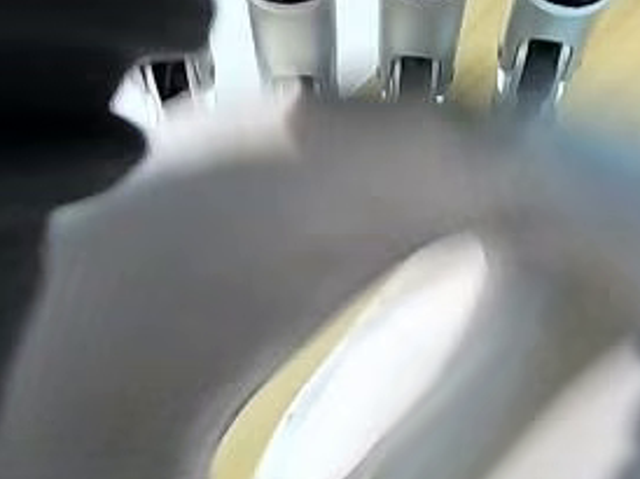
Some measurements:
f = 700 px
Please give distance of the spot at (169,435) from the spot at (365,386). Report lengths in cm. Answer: About 4.5 cm.
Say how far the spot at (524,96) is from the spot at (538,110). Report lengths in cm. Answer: About 0.4 cm.
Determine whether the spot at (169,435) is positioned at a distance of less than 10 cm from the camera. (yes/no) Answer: No.
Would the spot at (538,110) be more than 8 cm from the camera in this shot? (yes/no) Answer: Yes.
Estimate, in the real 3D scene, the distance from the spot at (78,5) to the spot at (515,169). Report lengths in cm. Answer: About 9.8 cm.
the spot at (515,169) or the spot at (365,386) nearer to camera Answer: The spot at (515,169).
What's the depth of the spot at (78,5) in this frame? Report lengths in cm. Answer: About 5.2 cm.
